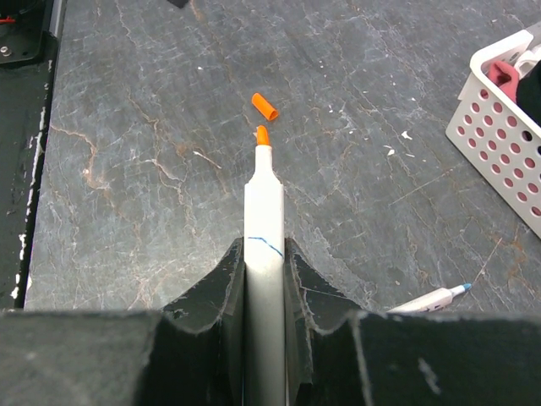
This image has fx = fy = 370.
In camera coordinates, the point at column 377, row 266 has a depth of 294 mm.
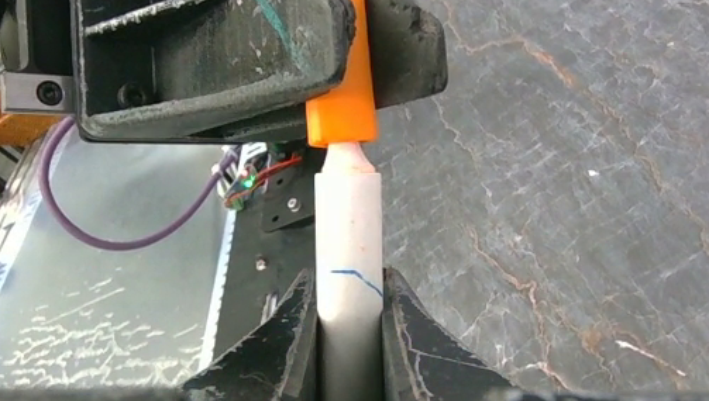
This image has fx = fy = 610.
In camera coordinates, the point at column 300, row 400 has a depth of 78 mm.
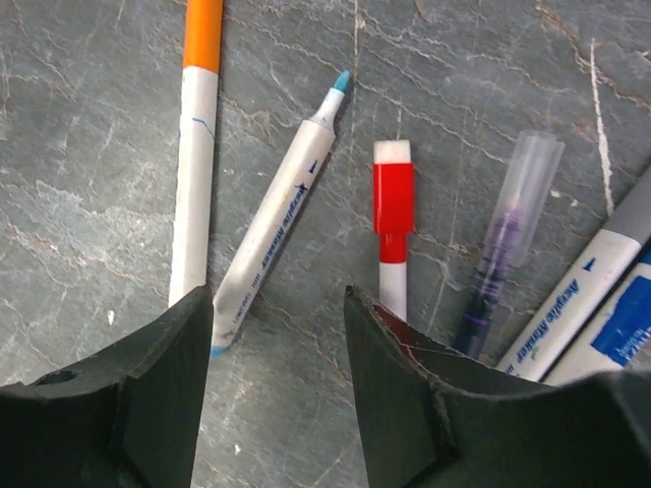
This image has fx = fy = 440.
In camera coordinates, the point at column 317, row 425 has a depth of 169 mm.
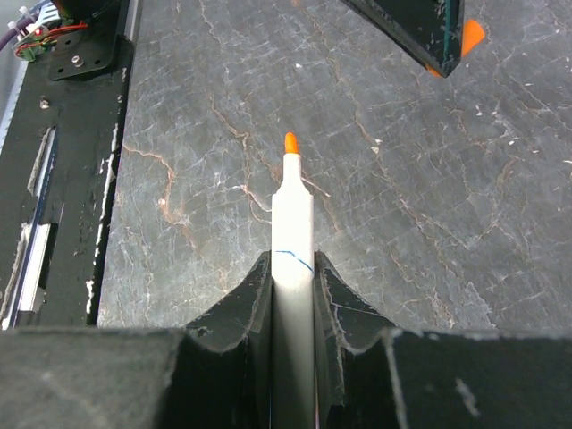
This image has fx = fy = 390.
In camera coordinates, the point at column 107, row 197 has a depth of 314 mm.
